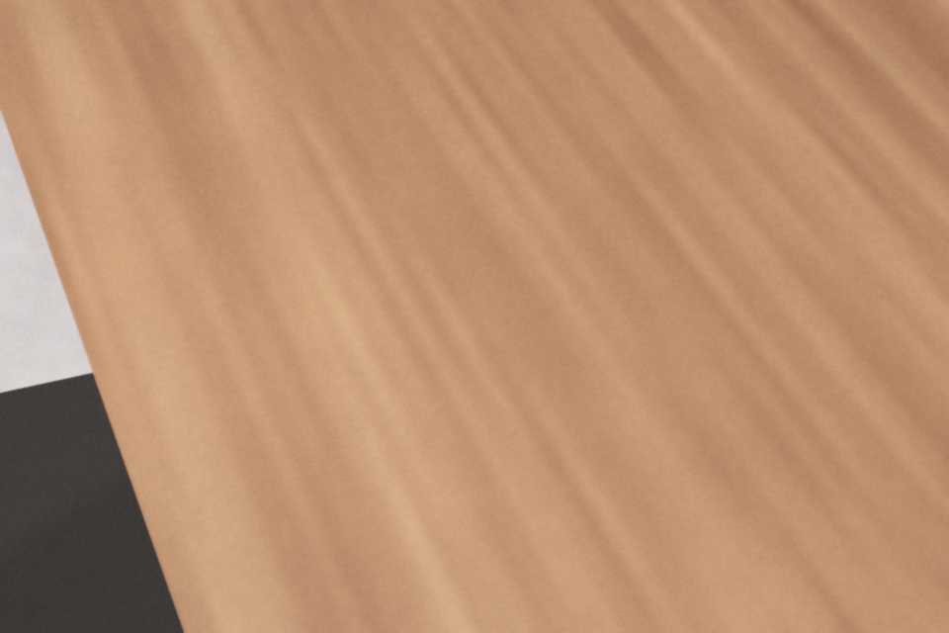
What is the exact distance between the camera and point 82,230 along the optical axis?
16.2 cm

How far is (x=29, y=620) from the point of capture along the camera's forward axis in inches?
20.32

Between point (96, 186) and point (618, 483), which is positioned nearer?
point (618, 483)

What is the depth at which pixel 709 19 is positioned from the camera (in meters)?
0.181

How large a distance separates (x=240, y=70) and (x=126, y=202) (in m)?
0.026

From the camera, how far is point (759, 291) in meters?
0.152

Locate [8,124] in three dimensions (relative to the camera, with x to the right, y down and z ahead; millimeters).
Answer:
(-59, -24, 174)

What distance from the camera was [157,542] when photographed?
0.135 m

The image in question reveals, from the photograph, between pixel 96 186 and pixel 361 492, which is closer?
pixel 361 492

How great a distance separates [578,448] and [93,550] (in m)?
0.432

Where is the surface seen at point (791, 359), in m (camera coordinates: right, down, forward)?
(0.034, 0.005, 0.146)

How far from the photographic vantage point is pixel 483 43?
0.180 metres

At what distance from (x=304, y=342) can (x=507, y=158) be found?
3.5 centimetres

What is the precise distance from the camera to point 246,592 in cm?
13.1

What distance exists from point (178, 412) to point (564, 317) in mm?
43

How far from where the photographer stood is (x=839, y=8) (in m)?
0.181

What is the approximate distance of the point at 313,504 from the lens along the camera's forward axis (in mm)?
137

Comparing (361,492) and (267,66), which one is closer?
(361,492)

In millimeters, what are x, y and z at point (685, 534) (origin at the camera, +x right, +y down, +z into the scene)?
(20, 21, 133)

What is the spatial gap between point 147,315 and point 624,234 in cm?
5.5
